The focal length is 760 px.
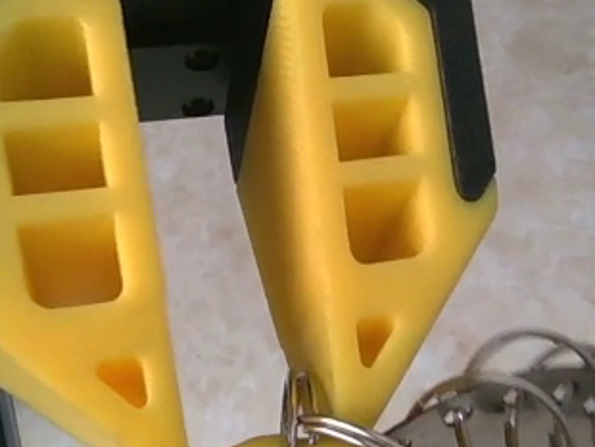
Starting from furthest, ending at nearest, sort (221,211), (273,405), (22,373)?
(221,211) → (273,405) → (22,373)

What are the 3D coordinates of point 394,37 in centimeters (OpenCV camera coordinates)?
(1.3, -2.5, 10.2)

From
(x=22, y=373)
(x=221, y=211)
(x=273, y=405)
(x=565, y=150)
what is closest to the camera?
(x=22, y=373)

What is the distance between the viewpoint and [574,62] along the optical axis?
1.773ft

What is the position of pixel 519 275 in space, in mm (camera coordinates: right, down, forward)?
(132, 31, 451)

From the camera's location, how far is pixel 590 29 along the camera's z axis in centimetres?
55.5

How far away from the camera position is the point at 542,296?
1.434 feet

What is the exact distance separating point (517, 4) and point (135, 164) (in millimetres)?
575

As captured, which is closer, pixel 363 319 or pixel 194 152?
pixel 363 319

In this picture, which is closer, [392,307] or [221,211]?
[392,307]

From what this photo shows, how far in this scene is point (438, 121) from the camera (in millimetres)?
100

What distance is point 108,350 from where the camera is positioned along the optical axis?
8.6 cm

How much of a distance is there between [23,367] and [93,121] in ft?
0.10

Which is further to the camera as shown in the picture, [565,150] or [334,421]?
[565,150]

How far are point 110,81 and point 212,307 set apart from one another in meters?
0.44

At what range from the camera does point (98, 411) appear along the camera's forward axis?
8.6 cm

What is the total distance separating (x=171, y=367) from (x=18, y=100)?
0.04m

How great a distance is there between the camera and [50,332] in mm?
85

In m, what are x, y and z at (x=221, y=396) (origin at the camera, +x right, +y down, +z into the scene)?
(-0.047, 0.107, 0.476)

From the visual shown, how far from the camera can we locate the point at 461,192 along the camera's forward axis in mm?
99

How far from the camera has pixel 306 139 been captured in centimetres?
9.6

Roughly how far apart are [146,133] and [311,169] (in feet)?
1.99

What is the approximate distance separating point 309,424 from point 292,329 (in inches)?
0.79
